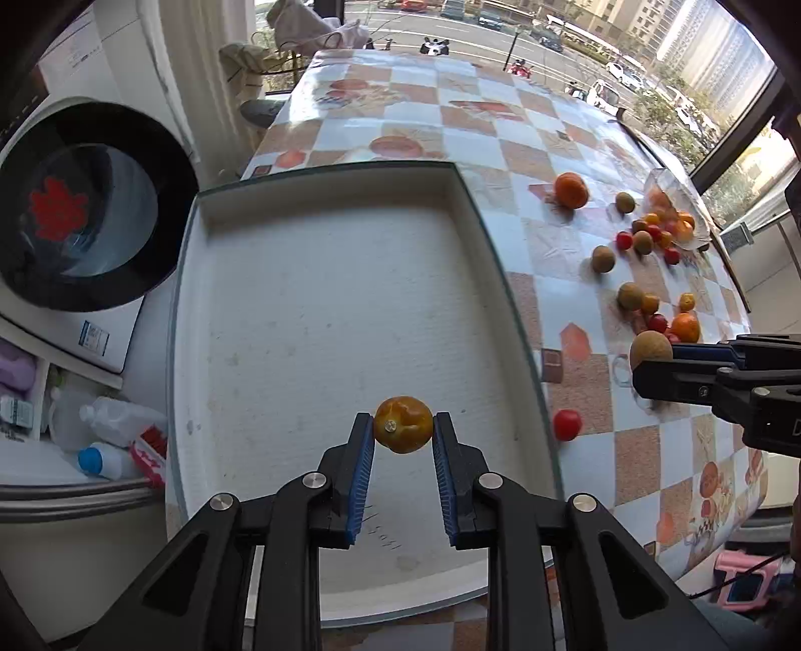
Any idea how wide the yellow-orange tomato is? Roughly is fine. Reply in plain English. 2cm or so.
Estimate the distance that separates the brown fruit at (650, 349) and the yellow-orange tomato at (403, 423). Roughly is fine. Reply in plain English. 12cm
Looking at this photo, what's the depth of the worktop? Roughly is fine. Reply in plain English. I'd say 30cm.
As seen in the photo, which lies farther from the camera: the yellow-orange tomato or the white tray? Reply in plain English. That's the white tray.
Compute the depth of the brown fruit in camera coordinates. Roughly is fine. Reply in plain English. The brown fruit sits about 11cm away.
